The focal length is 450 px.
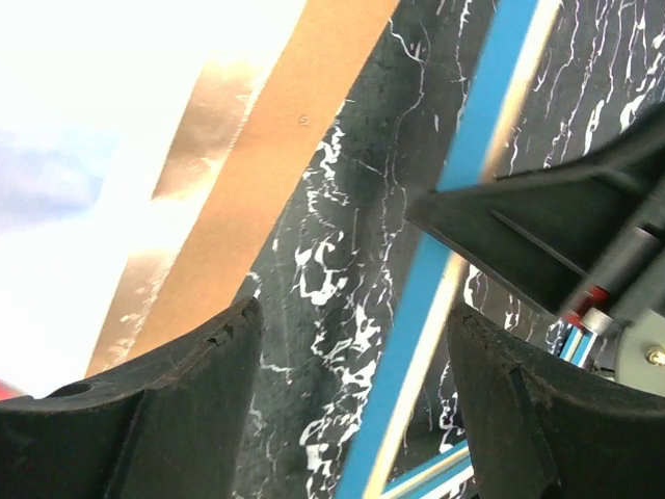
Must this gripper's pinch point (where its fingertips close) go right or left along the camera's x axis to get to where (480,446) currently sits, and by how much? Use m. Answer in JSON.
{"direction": "right", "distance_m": 0.029}

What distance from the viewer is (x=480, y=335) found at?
10.9 cm

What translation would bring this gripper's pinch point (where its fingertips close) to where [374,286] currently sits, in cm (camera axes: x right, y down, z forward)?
(2.0, 0.4, 13.3)

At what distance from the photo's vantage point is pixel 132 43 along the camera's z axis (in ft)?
0.536

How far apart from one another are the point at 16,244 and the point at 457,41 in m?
0.227

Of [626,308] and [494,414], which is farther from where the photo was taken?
[626,308]

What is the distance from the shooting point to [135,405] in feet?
0.227

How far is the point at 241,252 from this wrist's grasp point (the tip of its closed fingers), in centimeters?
8.8

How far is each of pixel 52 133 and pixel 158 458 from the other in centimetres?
13.4

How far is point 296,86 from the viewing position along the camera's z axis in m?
0.201

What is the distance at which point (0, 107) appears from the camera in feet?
0.500

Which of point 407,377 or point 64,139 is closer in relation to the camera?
point 64,139

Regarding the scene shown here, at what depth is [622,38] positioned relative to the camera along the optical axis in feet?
1.035

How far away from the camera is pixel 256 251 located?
22.4 centimetres

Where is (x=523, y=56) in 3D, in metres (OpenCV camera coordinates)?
(0.078, -0.079, 0.179)

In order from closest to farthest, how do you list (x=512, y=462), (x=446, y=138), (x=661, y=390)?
(x=512, y=462), (x=446, y=138), (x=661, y=390)

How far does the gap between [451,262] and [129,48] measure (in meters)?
0.157

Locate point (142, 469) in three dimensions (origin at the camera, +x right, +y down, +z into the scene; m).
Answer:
(-0.029, 0.034, 0.071)

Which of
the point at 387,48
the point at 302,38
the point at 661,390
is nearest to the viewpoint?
the point at 302,38

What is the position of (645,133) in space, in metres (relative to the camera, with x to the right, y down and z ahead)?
(0.119, -0.044, 0.162)

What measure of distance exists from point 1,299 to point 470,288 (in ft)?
0.925

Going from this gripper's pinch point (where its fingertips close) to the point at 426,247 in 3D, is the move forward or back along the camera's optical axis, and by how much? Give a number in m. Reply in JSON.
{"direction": "forward", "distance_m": 0.069}

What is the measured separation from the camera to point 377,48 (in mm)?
217

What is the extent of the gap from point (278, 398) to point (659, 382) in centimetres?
42.6

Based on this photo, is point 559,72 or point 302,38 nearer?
point 302,38

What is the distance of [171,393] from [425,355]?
16.1 cm

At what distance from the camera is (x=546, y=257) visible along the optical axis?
0.590 ft
